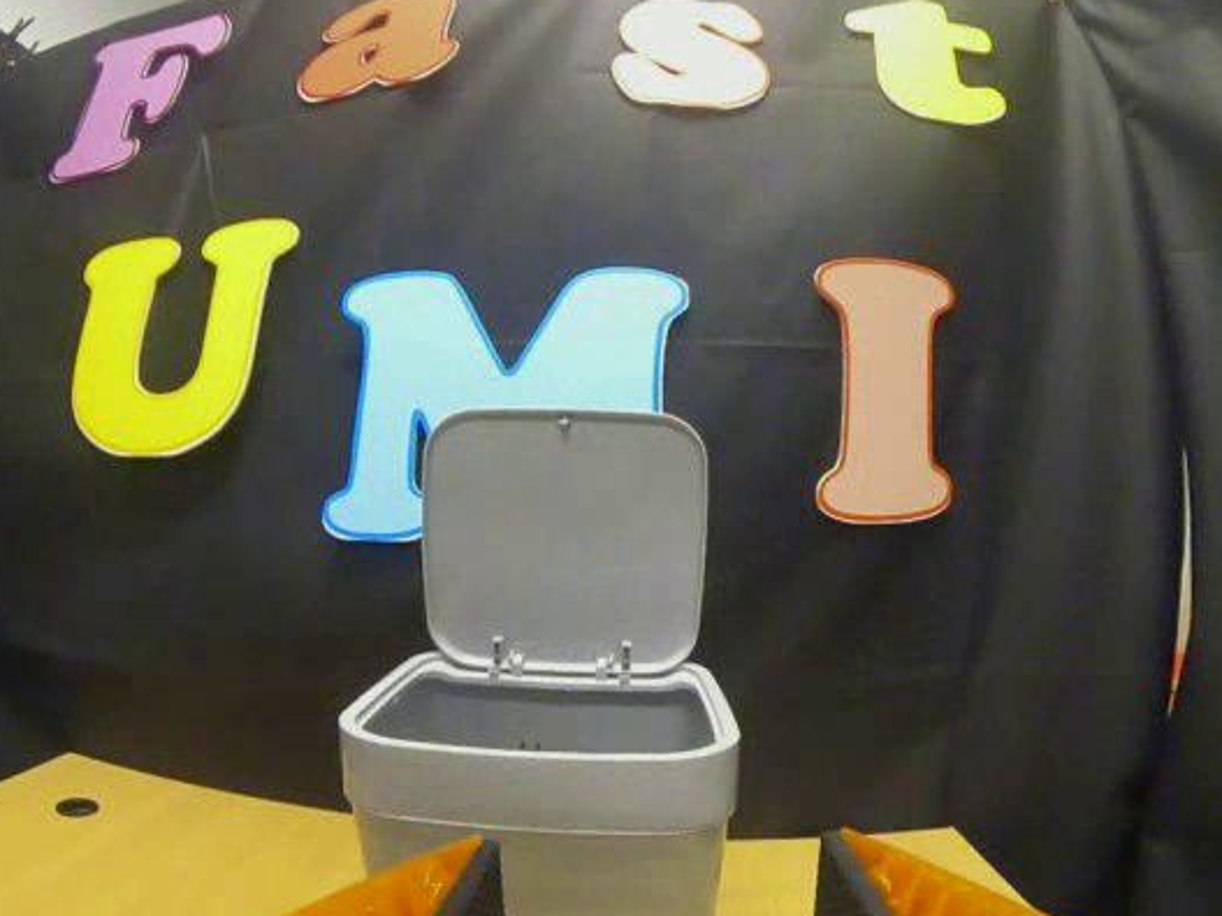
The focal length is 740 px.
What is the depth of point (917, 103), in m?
0.71
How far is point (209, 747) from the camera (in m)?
0.71
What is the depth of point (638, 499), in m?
0.48
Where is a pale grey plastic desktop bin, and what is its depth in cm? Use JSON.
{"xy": [543, 736], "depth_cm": 49.7}
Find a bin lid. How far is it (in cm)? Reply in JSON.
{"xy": [564, 488], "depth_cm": 48.1}
